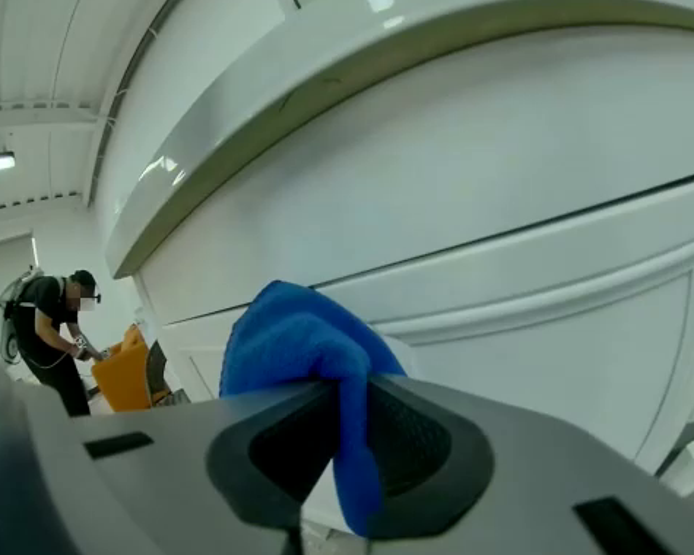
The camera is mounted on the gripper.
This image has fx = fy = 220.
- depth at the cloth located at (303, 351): 0.099 m
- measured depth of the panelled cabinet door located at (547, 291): 0.083 m
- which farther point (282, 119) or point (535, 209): Point (282, 119)
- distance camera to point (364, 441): 0.099 m
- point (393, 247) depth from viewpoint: 0.105 m
